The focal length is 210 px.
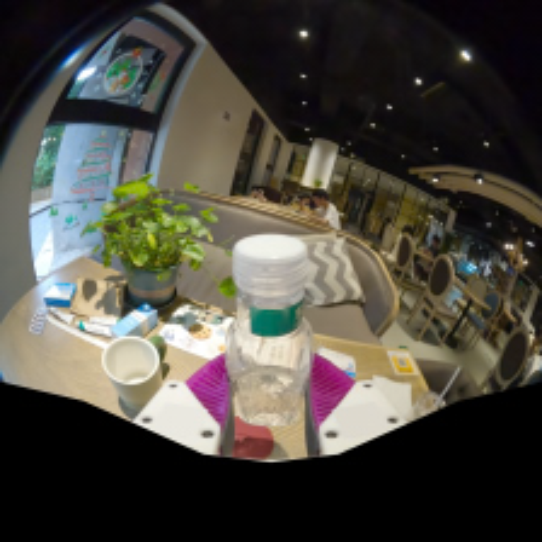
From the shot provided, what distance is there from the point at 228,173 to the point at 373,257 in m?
2.578

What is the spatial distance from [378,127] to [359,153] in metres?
1.739

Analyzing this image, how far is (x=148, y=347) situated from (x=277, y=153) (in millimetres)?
6048

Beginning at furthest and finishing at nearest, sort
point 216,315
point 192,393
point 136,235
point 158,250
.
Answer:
point 216,315 > point 158,250 > point 136,235 > point 192,393

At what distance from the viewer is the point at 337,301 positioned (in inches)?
43.64

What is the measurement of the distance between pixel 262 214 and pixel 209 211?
3.151 feet

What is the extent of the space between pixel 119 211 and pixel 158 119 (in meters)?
1.530

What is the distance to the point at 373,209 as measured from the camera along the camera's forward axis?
5404mm

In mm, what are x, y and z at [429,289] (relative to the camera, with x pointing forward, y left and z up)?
(1938, -1836, -219)

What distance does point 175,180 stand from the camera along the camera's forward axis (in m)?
1.734

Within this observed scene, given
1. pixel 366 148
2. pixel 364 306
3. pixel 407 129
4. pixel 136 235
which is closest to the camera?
pixel 136 235

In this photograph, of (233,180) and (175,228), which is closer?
(175,228)

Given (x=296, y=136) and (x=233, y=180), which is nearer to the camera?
(x=233, y=180)

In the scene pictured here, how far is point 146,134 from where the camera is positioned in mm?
1185

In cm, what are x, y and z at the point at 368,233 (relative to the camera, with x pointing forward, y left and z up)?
(540.6, -271.9, 102.7)

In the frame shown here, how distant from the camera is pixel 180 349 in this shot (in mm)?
368

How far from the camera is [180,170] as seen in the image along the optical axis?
5.725 ft

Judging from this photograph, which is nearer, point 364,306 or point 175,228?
point 175,228

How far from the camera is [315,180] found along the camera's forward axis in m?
4.542

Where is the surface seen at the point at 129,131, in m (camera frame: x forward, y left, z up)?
(0.994, 1.033, 1.007)

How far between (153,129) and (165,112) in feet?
0.625

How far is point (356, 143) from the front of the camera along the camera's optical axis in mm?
4628

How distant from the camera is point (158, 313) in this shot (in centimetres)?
43.3
